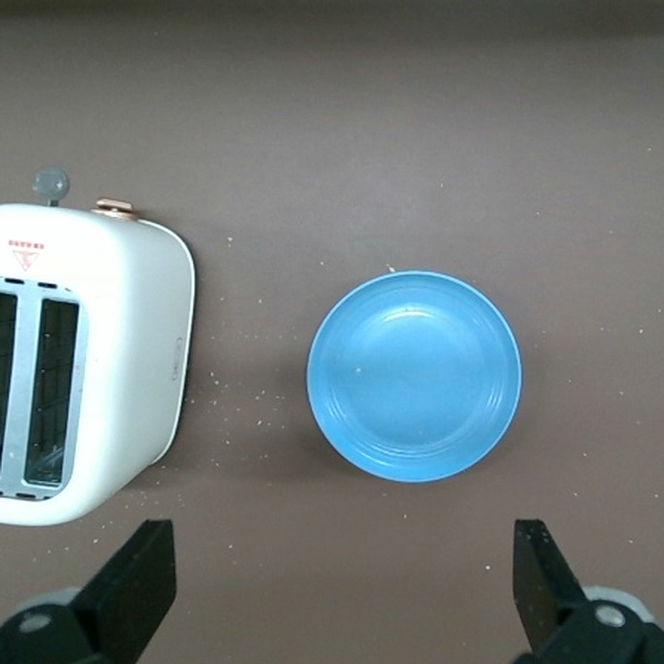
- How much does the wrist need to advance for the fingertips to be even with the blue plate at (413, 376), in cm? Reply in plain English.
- For the fingertips to be even with the blue plate at (413, 376), the arm must advance 38.4 centimeters.
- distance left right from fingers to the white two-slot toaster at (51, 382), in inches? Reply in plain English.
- With respect to the gripper tips, the lateral displacement of the white two-slot toaster at (51, 382) is 8.9 inches to the left.
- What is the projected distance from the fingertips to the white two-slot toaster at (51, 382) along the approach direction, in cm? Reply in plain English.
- Ignoring sideways offset, the white two-slot toaster at (51, 382) is ahead of the fingertips along the gripper's pointing direction by 24.1 centimeters.
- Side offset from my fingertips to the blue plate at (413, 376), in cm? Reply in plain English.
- Taken left-right from the claw, the blue plate at (413, 376) is located 3.9 centimeters to the right.
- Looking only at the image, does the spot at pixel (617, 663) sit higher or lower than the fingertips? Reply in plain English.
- The spot at pixel (617, 663) is lower in the image.
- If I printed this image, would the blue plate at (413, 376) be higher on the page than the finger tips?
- Yes.
